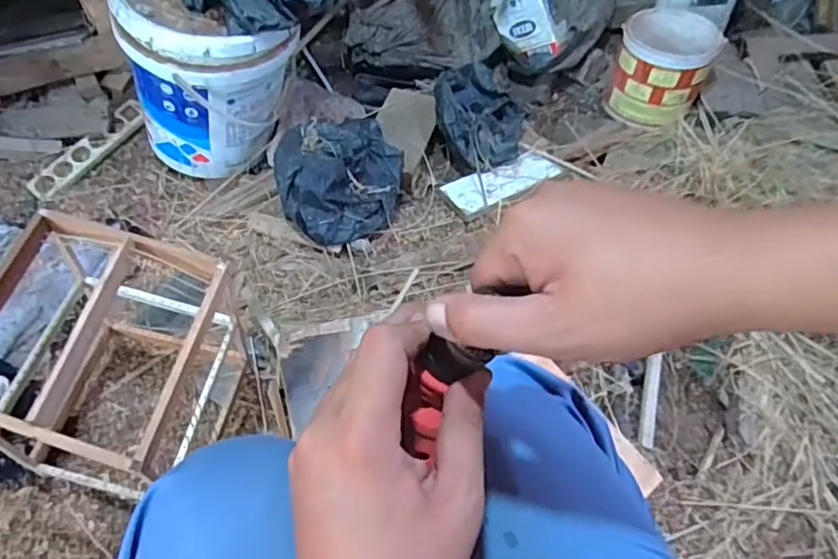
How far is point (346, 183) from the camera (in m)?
1.03
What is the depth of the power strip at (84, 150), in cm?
120.1
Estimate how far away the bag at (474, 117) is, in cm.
119.5
